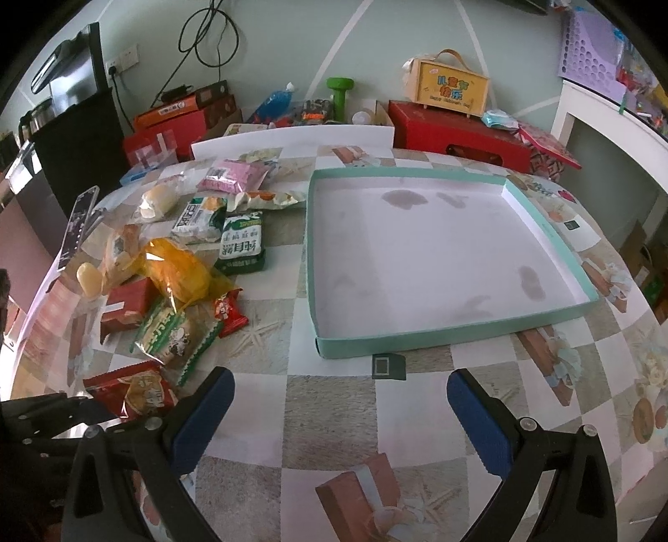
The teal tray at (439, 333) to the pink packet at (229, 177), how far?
roughly 31.0 cm
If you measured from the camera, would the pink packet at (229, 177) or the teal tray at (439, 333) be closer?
the teal tray
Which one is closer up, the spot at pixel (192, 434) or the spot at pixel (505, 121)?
the spot at pixel (192, 434)
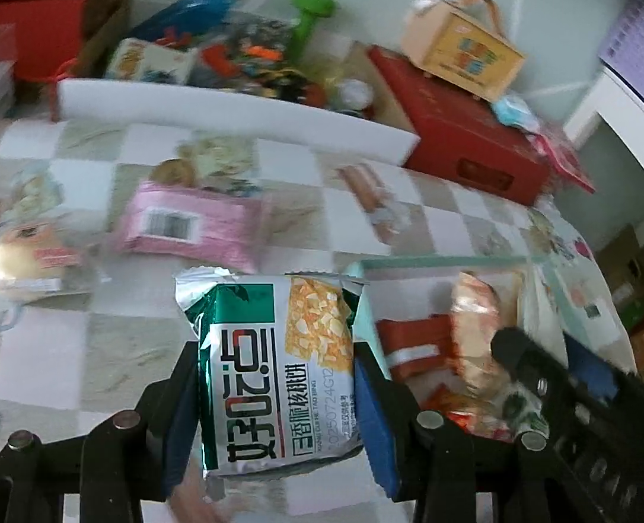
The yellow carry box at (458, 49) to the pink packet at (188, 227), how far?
roughly 56.6 cm
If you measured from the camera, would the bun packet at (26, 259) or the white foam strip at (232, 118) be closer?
the bun packet
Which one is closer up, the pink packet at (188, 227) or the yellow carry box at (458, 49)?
the pink packet
